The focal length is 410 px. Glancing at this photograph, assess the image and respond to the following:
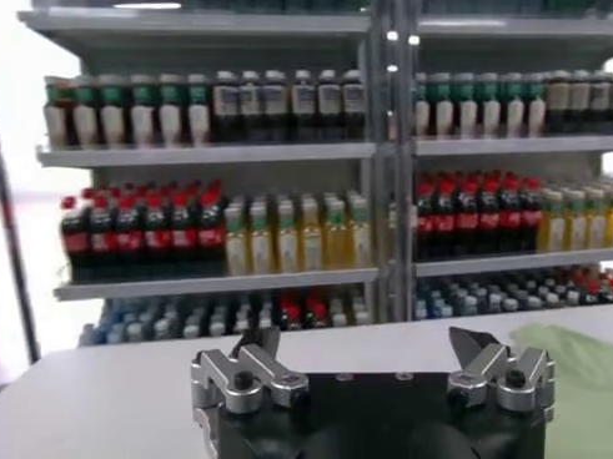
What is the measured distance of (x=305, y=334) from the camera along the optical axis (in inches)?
25.58

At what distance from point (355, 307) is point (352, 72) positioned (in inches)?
27.66

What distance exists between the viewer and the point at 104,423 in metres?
0.472

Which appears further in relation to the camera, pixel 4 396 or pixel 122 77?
pixel 122 77

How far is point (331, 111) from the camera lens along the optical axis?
117.0cm

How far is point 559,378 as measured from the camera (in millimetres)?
491

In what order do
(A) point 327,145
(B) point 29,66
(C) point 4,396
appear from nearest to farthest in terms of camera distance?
(C) point 4,396
(A) point 327,145
(B) point 29,66

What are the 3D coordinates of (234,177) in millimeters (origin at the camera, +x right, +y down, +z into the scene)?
(-249, -180, 1468)

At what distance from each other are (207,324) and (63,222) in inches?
19.20

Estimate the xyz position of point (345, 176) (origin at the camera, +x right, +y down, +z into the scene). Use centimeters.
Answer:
(14.5, -19.3, 150.6)

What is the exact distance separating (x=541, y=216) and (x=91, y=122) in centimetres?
132.4

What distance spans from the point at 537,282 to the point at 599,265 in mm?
264

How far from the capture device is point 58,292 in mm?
1165

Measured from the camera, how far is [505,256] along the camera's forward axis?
3.989ft

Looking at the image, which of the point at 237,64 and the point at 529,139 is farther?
the point at 237,64

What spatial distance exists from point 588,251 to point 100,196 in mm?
1473

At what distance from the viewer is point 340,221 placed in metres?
1.193

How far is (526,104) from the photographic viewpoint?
1200 mm

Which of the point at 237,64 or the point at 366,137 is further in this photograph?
the point at 237,64

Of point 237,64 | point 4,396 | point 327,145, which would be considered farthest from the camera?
point 237,64

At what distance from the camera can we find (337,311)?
1.272 m

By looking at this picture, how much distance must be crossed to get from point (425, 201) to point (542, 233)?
412mm

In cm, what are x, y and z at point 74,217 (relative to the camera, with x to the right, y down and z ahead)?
(-62.4, -3.1, 116.3)
